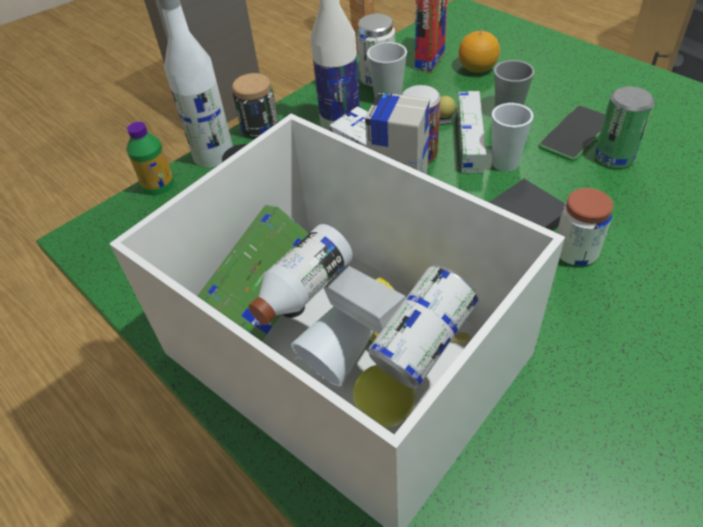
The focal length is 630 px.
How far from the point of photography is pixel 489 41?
4.033ft

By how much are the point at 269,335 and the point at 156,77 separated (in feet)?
6.860

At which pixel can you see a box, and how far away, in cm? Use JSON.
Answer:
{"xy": [471, 133], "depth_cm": 108.4}

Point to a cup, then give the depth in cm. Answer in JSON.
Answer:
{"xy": [510, 87], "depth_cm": 111.1}

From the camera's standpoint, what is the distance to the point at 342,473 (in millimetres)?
669

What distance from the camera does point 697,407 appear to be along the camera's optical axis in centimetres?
76.1

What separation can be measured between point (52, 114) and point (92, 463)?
5.187 feet

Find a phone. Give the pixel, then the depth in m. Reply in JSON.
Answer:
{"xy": [574, 133], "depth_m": 1.118}

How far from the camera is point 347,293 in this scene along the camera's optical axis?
72.0 centimetres

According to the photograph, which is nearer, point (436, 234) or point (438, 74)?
point (436, 234)

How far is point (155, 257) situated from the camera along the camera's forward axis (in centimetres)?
75.7

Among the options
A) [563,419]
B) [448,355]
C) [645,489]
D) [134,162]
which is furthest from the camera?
[134,162]

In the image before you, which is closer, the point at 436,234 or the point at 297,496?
the point at 297,496

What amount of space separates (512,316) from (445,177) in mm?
479

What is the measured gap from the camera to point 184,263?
80.2cm

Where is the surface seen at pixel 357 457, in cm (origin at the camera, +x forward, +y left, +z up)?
(60.1, -0.5, -18.6)

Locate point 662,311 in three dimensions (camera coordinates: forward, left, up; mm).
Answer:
(859, -427, -66)

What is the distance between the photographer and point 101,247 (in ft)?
3.327

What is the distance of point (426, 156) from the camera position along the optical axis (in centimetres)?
94.1

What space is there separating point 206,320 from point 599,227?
54.7 cm

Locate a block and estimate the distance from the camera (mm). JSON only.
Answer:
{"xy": [363, 299], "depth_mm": 705}
